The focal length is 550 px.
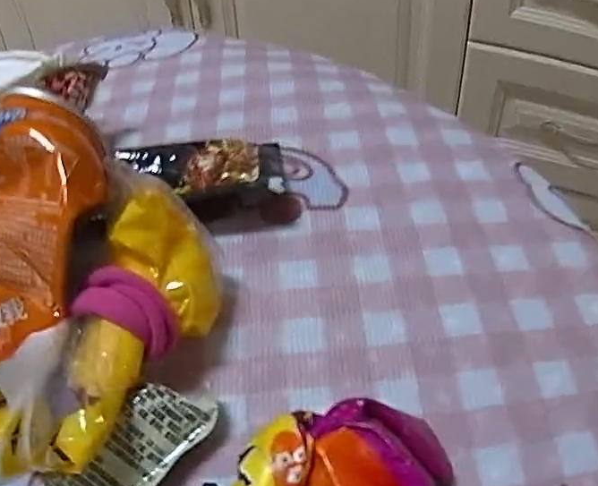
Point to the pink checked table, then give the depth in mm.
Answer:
(406, 261), 180 mm

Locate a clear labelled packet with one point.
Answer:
[102,485]

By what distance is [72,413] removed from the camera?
0.12 m

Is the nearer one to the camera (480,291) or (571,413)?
(571,413)

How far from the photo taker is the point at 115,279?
5.56 inches

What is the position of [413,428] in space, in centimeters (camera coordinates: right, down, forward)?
(2.3, 3.6, 10.2)

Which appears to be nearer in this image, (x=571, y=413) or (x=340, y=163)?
(x=571, y=413)

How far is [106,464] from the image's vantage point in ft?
0.42

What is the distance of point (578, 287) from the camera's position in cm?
16.8

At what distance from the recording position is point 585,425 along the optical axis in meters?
0.13

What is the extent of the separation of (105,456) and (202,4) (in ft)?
2.53

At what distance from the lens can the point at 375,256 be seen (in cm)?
18.3

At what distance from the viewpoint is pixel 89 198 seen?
0.14m

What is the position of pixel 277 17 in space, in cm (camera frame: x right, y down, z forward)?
(-3.4, -33.3, 76.2)

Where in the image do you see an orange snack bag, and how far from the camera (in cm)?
[4,243], 13.9 cm

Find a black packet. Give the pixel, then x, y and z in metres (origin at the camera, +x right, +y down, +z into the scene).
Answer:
(227, 167), at (-0.026, -0.028, 0.202)

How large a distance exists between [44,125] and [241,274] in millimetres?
79

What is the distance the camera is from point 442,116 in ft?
0.81

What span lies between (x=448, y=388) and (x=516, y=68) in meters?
0.69

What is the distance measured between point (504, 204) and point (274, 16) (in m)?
0.66

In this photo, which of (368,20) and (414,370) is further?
(368,20)
